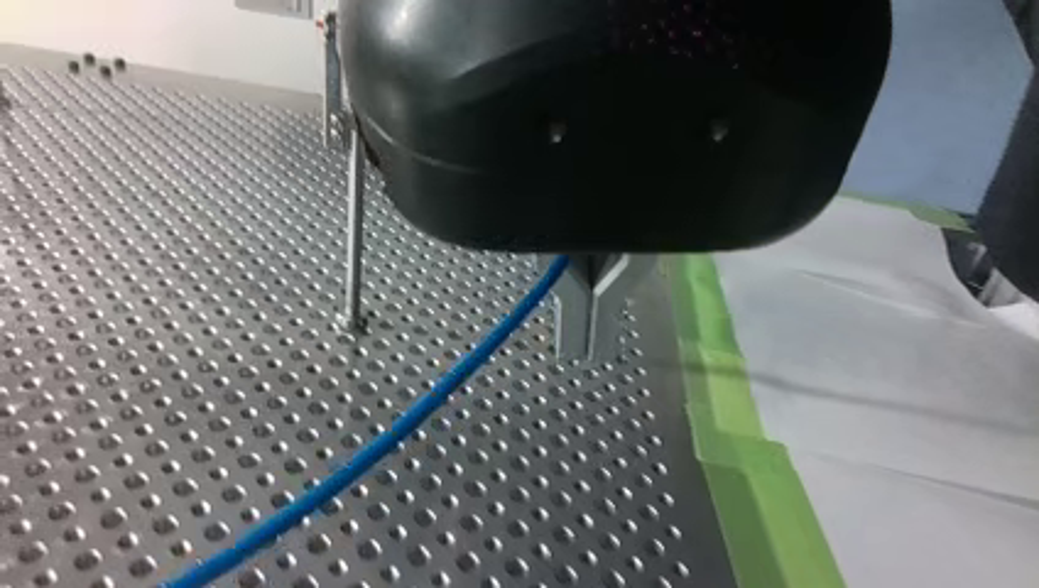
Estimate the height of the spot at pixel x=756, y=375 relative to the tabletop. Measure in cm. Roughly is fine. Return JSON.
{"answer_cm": 0}
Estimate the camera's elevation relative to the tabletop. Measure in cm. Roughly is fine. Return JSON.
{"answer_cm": 25}
